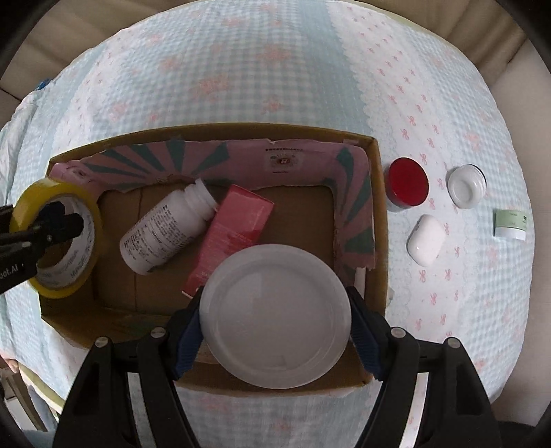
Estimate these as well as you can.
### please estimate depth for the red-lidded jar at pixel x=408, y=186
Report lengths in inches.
6.9 inches

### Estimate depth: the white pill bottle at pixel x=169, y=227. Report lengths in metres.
0.164 metres

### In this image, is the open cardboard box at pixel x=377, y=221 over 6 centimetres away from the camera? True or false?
true

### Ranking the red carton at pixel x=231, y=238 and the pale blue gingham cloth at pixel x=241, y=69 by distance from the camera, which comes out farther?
the pale blue gingham cloth

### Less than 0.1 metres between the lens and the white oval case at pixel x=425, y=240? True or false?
false

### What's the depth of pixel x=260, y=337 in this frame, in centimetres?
8.3 centimetres

